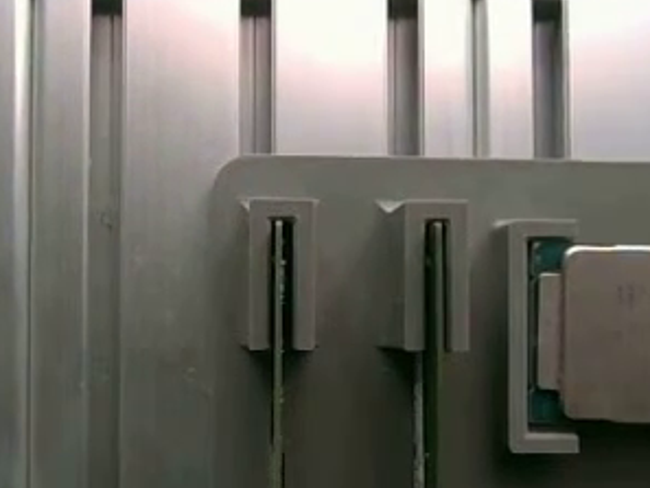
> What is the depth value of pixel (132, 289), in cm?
22.3 cm
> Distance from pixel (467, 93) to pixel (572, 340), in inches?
2.9 in
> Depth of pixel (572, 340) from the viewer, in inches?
8.4 in
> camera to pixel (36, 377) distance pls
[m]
0.220 m
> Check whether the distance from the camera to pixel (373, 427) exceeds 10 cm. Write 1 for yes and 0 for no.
1
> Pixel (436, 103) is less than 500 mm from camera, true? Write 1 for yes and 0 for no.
1
